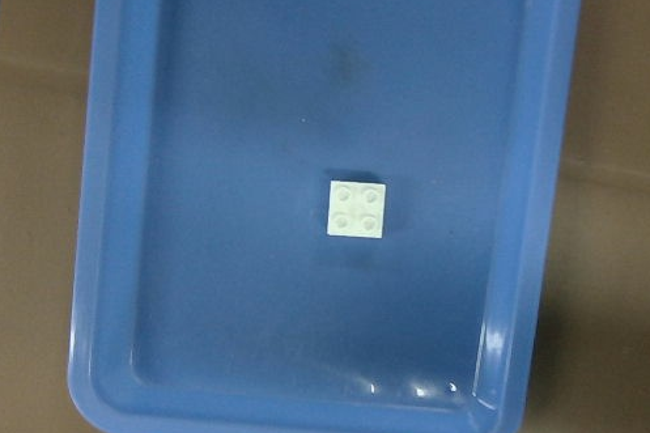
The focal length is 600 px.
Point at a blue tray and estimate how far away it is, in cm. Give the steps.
Position in the image: (277, 62)
Edge pixels: (85, 161), (552, 198)
Size in pixels = √((552 − 85)² + (198 − 161)²) = 468 px
Physical size ≈ 27.6 cm
Depth = focal length × physical size ÷ size in pixels = 600 × 27.6 ÷ 468 = 35.4 cm
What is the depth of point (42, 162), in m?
0.375
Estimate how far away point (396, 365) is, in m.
0.404
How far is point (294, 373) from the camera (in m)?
0.398
